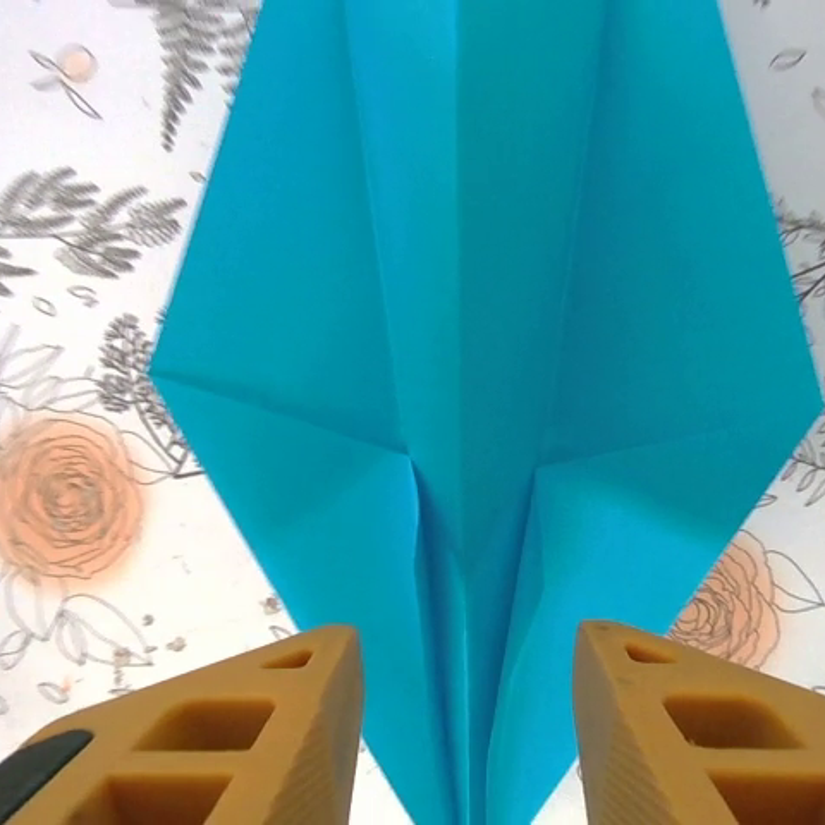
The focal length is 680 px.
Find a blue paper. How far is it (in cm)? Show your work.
Position in the image: (483, 370)
Endpoints: (204, 464), (797, 306)
Apparent span = √((797 - 204)² + (464 - 306)²) = 614 px
Real span ≈ 11.5 cm
Depth = focal length · real span / apparent span = 680 · 11.5 / 614 = 12.7 cm
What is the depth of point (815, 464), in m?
0.14
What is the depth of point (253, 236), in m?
0.12
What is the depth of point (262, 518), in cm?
12.7
